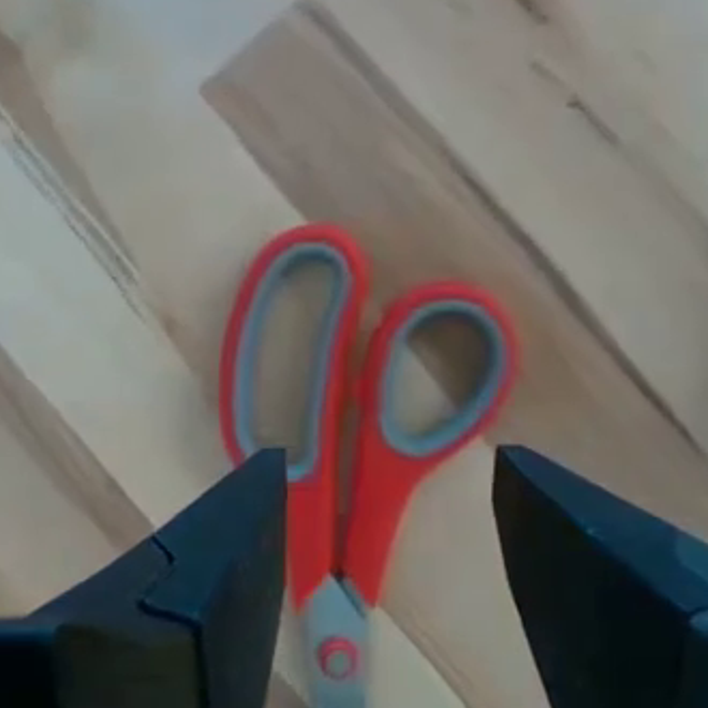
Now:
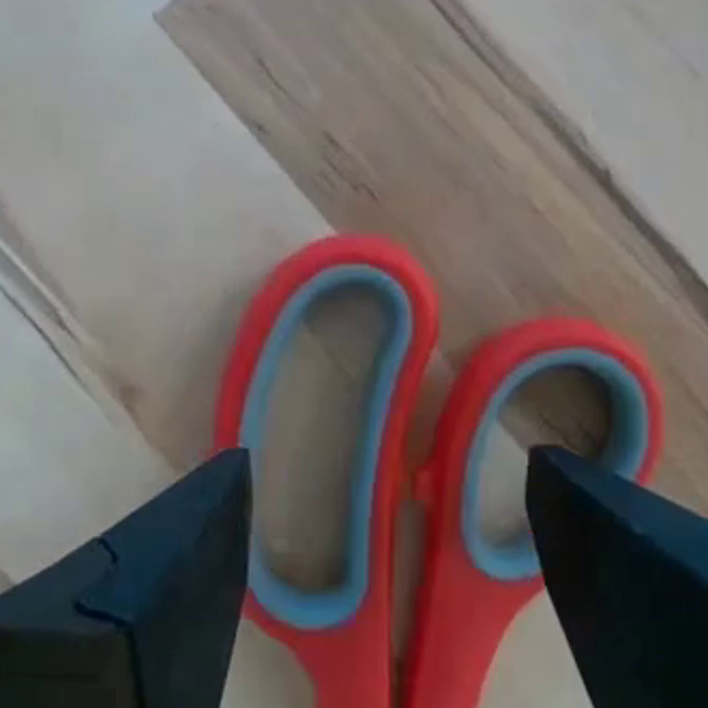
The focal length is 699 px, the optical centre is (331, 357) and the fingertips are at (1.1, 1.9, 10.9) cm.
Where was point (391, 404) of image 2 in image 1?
[335, 336]
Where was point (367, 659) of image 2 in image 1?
[318, 511]
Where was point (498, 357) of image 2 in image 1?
[407, 303]
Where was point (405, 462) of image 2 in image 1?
[345, 376]
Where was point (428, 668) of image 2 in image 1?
[359, 518]
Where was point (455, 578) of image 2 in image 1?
[377, 457]
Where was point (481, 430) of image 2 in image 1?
[395, 354]
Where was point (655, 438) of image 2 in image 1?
[513, 364]
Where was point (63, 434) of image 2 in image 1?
[129, 351]
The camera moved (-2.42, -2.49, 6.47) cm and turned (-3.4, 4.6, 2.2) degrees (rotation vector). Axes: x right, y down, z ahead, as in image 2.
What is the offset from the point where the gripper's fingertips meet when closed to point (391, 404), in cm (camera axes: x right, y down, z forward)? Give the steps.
In image 1: (335, 336)
Lens distortion: small
With the camera's turn undone = (335, 336) rotated by (3.4, -4.6, -2.2) degrees = (277, 295)
Parallax in x = 277 - 391 = -114 px
Pixels from centre = 277 - 331 = -54 px
Depth = (focal length * move right - pixels from centre * move ahead) / parallax = (699 * (-2.42) - (-54) * 6.47) / (-114) = (-1691.58 - (-349.38)) / (-114) = -1342.2 / (-114) = 11.8 cm
Right of the camera = (x - centre x) * depth / focal length = (391 - 331) * 11.8 / 699 = 1.0 cm
Down from the camera = (y - centre y) * depth / focal length = (404 - 357) * 11.8 / 699 = 0.8 cm
From the fingertips = (right, down, depth) - fingertips = (1.0, 0.8, 11.8) - (1.1, 1.9, 10.9) = (-0.1, -1.1, 0.9) cm
Between the fingers? maybe
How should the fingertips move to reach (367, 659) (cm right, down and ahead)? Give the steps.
In image 1: (318, 511)
Lens distortion: small
With the camera's turn undone = (318, 511) rotated by (3.4, -4.6, -2.2) degrees = (267, 470)
Parallax in y = 470 - 659 = -189 px
Pixels from centre = 470 - 357 = 113 px
Depth = (focal length * move down - pixels from centre * move ahead) / parallax = (699 * (-2.49) - 113 * 6.47) / (-189) = (-1740.51 - 731.11) / (-189) = -2471.62 / (-189) = 13.1 cm
Right of the camera = (x - centre x) * depth / focal length = (367 - 331) * 13.1 / 699 = 0.7 cm
Down from the camera = (y - centre y) * depth / focal length = (659 - 357) * 13.1 / 699 = 5.7 cm
From the fingertips = (right, down, depth) - fingertips = (0.7, 5.7, 13.1) - (1.1, 1.9, 10.9) = (-0.4, 3.8, 2.2) cm
Between the fingers? no
